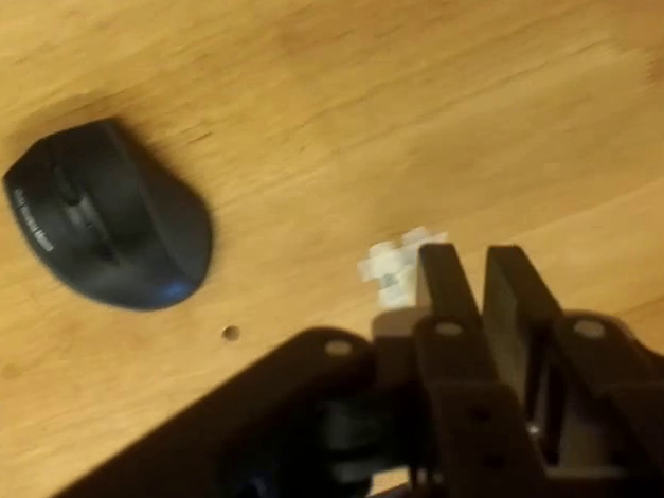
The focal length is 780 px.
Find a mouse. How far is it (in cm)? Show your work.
Location: (113, 217)
Edge pixels: (30, 146), (190, 294)
Size in the image = sqrt((190 - 30)**2 + (294 - 146)**2) = 218 px
Real size ~ 10.0 cm
Distance from the camera = focal length * real size / size in the image = 780 * 10.0 / 218 = 35.8 cm
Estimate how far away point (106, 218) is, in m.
0.337
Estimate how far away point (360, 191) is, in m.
0.386
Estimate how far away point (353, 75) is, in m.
0.358
